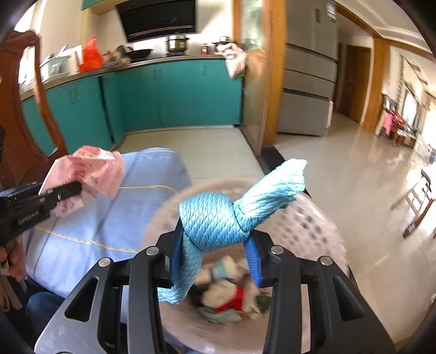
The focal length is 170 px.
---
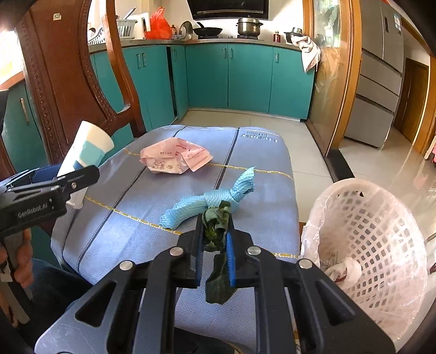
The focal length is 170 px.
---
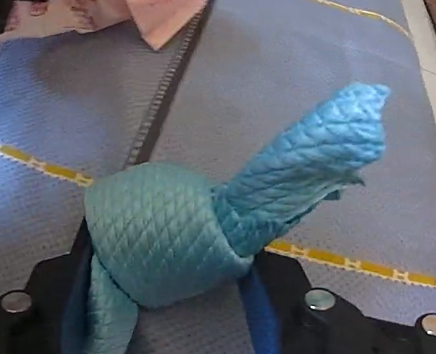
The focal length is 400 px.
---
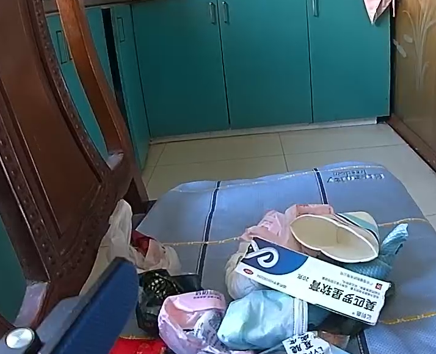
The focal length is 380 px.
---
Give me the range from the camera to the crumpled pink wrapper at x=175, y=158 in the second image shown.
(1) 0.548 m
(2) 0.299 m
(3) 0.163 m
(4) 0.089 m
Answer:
(2) 0.299 m
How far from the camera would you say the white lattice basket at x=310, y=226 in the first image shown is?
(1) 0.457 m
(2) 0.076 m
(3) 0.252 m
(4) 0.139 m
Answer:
(3) 0.252 m
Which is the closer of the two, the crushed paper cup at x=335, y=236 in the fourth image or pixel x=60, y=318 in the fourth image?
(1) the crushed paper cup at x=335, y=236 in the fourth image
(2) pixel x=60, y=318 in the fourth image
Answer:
(2) pixel x=60, y=318 in the fourth image
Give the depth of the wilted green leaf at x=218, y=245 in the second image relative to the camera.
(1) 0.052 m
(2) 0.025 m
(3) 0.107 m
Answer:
(3) 0.107 m
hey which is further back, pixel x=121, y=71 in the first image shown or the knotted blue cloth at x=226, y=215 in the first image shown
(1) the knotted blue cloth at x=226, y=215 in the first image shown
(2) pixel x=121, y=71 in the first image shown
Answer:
(2) pixel x=121, y=71 in the first image shown
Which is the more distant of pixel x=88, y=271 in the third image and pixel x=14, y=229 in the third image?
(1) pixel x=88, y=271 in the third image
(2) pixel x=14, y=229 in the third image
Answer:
(2) pixel x=14, y=229 in the third image
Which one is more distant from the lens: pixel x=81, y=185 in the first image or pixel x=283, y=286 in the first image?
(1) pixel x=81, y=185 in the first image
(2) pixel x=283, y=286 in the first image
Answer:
(1) pixel x=81, y=185 in the first image
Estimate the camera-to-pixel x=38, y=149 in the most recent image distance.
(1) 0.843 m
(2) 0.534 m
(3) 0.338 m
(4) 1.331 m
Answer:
(3) 0.338 m
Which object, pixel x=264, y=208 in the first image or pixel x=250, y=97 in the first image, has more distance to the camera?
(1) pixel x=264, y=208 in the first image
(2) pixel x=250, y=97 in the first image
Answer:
(2) pixel x=250, y=97 in the first image
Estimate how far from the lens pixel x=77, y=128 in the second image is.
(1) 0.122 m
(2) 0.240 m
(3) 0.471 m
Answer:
(2) 0.240 m
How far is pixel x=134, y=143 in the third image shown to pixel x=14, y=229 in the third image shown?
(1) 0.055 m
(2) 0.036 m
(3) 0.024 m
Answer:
(1) 0.055 m
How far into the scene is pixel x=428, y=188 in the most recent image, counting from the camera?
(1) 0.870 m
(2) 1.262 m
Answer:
(2) 1.262 m
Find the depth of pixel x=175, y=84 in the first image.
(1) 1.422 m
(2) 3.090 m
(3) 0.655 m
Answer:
(1) 1.422 m
